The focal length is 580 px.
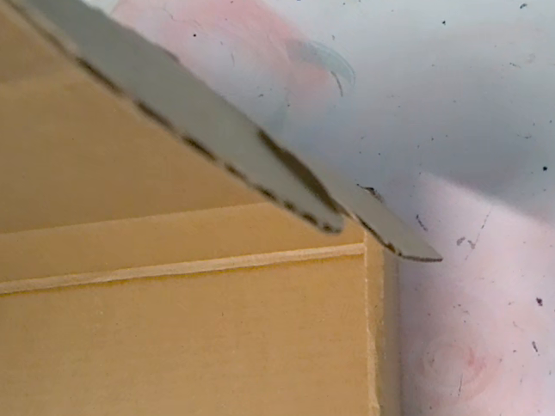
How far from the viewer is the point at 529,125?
11.63 inches

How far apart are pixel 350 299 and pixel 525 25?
0.606 feet

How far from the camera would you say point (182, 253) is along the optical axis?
307 mm

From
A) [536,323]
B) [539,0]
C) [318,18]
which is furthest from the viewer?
[318,18]

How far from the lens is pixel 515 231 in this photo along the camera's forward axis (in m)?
0.273

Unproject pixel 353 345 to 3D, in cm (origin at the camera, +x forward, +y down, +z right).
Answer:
(27.5, 6.2, 3.8)

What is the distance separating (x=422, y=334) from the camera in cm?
26.7

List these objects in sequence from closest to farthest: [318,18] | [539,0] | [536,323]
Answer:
[536,323]
[539,0]
[318,18]

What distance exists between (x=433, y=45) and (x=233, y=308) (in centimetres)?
18.3

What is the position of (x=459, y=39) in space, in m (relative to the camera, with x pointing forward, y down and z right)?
(0.336, -0.094, 0.110)

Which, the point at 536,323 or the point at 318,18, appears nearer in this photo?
the point at 536,323

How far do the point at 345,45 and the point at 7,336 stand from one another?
0.239m

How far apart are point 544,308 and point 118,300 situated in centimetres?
21.9

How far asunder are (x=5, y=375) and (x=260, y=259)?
0.141 m

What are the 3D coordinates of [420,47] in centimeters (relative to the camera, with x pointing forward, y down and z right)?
(34.3, -8.9, 8.8)

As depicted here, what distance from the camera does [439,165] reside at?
0.304m

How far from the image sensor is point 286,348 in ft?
0.940

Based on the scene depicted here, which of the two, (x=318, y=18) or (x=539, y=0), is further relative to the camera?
(x=318, y=18)

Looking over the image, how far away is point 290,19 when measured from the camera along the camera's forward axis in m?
0.385

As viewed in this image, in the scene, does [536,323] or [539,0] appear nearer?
[536,323]

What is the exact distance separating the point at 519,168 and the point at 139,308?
209 millimetres

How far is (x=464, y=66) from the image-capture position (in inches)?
12.84

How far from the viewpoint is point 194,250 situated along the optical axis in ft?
0.995
